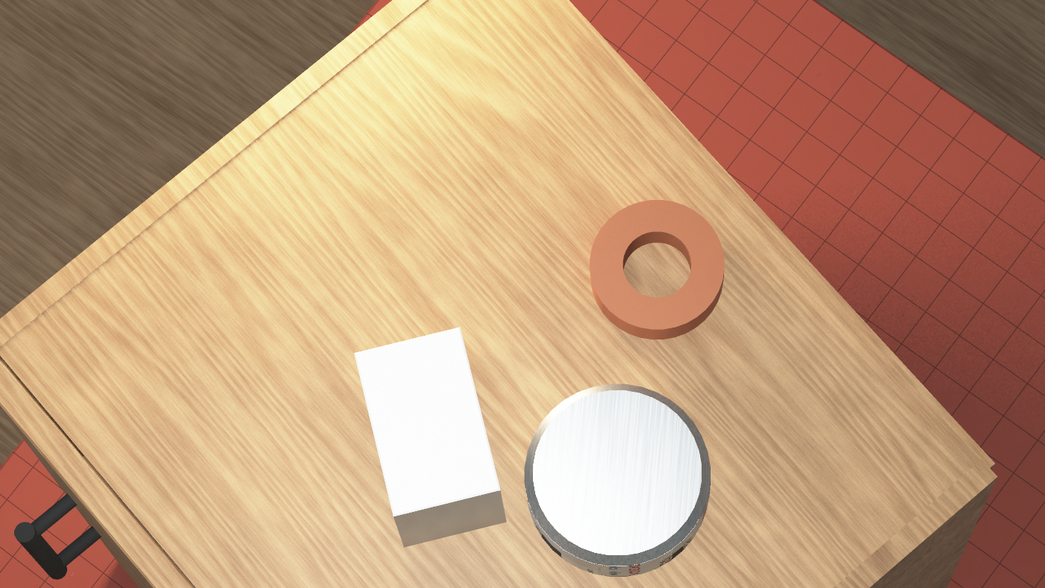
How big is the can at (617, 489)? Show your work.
Physical size ≈ 8.8 cm
Opposite edges: (617, 384), (617, 576)
Size in pixels = 576 - 384 = 192 px
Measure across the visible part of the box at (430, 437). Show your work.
Physical size ≈ 4.9 cm
Opposite edges: (378, 450), (483, 424)
Size in pixels = sqrt((483 - 378)^2 + (450 - 424)^2) = 108 px
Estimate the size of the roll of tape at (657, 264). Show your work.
Physical size ≈ 6.6 cm
Opposite edges: (657, 200), (657, 339)
Size in pixels = 339 - 200 = 139 px
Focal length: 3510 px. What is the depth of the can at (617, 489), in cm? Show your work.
Depth = focal length * physical size / size in pixels = 3510 * 8.8 / 192 = 160.9 cm
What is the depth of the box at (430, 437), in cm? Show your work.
Depth = focal length * physical size / size in pixels = 3510 * 4.9 / 108 = 159.2 cm
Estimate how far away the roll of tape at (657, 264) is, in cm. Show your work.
Depth = focal length * physical size / size in pixels = 3510 * 6.6 / 139 = 166.7 cm
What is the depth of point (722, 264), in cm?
163.7
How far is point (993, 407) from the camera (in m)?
2.14
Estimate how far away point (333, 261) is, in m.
1.66
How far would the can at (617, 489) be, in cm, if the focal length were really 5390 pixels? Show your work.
Depth = focal length * physical size / size in pixels = 5390 * 8.8 / 192 = 247.0 cm
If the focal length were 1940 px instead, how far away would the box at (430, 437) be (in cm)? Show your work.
Depth = focal length * physical size / size in pixels = 1940 * 4.9 / 108 = 88.0 cm
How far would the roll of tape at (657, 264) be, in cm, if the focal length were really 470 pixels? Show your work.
Depth = focal length * physical size / size in pixels = 470 * 6.6 / 139 = 22.3 cm
